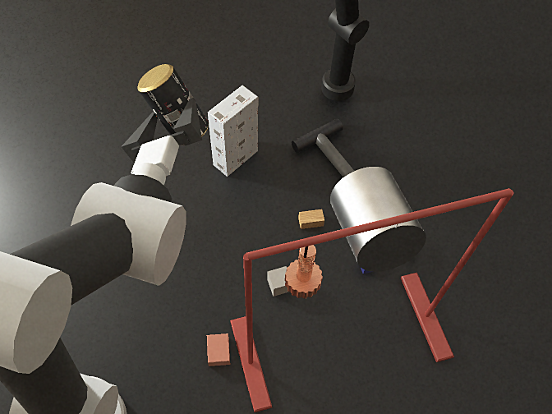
the block at (218, 349) camera range (mm): 1038
lens-to-surface at (282, 276) distance (mm): 1094
estimated depth of the can at (167, 96) (mm): 951
